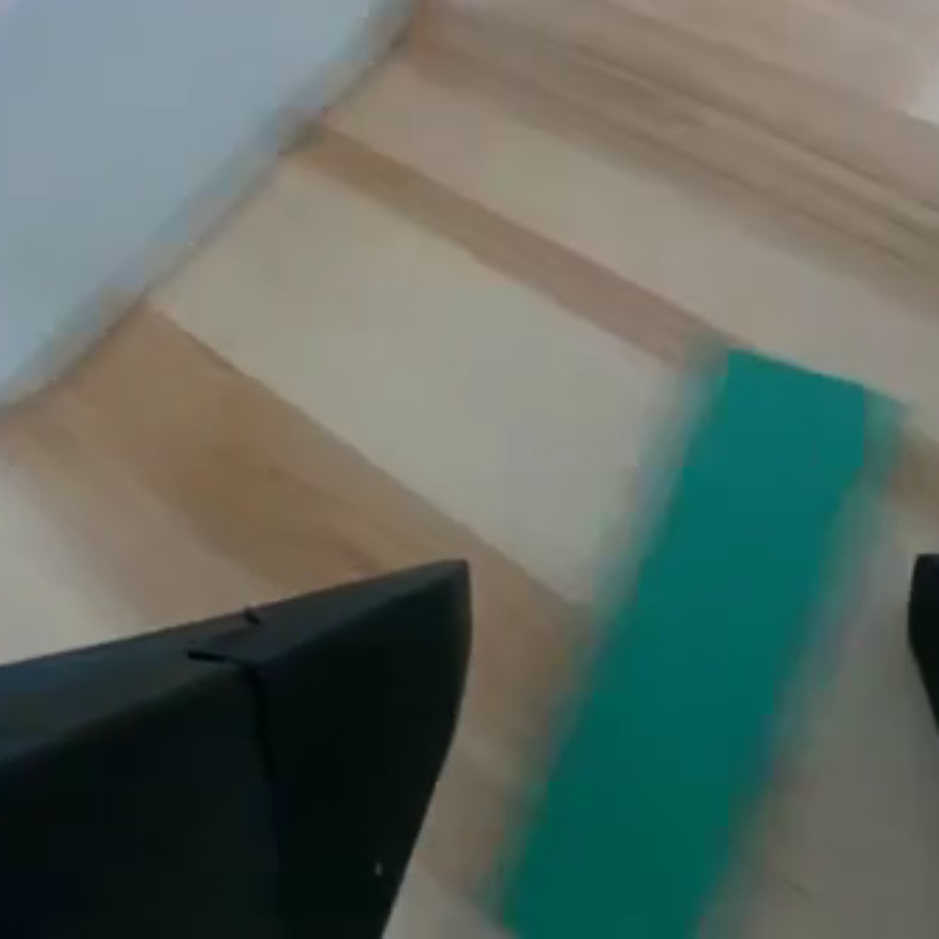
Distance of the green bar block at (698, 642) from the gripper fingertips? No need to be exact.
6 mm
